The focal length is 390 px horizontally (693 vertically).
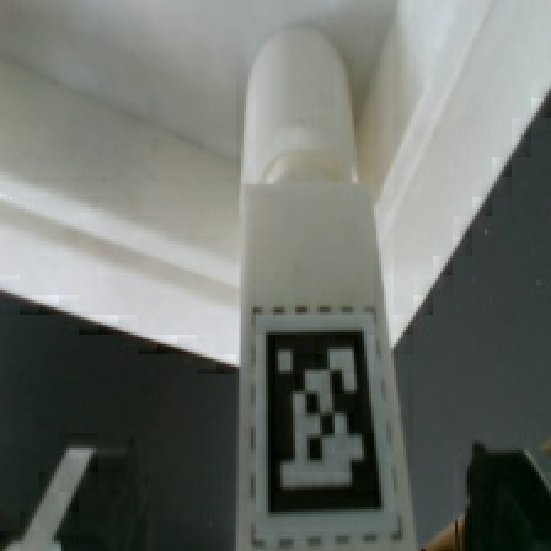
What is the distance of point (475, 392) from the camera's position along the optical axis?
210 millimetres

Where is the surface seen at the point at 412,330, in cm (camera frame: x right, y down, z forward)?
(6.3, 1.6, 18.5)

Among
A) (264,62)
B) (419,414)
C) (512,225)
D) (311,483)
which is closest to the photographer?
(311,483)

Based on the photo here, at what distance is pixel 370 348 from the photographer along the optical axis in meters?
0.08

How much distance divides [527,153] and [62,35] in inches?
6.07

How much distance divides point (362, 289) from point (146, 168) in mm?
75

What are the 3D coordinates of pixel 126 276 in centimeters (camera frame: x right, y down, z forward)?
(-4.9, 0.1, 12.5)

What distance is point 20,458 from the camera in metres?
0.26

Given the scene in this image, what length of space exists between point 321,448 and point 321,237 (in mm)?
28

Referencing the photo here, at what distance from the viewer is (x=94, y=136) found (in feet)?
0.40

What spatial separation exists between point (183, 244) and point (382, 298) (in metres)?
0.06

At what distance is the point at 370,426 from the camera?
7.6cm

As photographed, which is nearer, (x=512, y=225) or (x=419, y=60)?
(x=419, y=60)

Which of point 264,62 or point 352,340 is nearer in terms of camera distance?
point 352,340

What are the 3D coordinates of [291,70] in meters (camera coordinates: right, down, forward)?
(0.003, -0.032, 0.110)

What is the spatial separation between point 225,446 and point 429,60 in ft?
0.62

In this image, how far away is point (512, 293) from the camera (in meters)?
0.17

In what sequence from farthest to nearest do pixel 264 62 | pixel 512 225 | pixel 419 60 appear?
pixel 512 225, pixel 264 62, pixel 419 60

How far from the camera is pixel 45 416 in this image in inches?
9.09

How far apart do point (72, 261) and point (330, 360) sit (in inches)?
3.43

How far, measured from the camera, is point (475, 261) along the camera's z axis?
6.40 inches

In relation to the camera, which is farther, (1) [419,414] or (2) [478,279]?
(1) [419,414]

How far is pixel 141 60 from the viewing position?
0.12m
